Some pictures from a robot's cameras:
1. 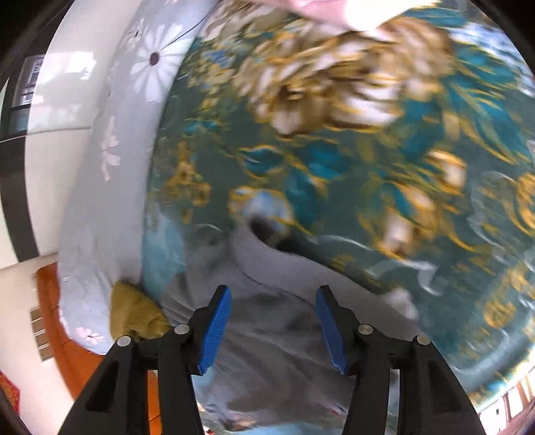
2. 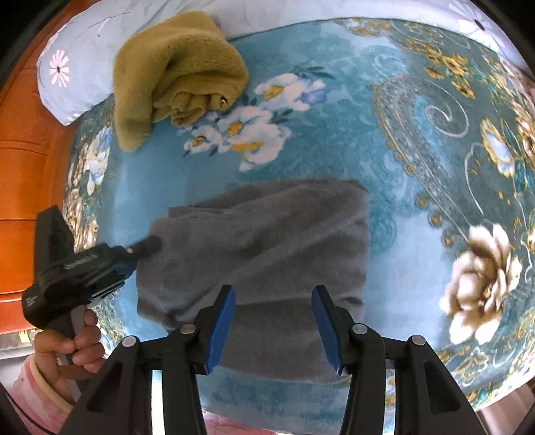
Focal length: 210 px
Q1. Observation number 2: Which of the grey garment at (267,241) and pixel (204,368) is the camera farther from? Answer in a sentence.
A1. As for the grey garment at (267,241) and pixel (204,368), the farther away is the grey garment at (267,241).

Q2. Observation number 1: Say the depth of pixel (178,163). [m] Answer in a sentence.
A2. Pixel (178,163) is at a depth of 0.299 m.

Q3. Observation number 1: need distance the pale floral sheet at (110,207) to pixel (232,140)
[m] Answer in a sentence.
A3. The distance of the pale floral sheet at (110,207) from pixel (232,140) is about 0.414 m.

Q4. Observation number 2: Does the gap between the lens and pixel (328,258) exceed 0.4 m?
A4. no

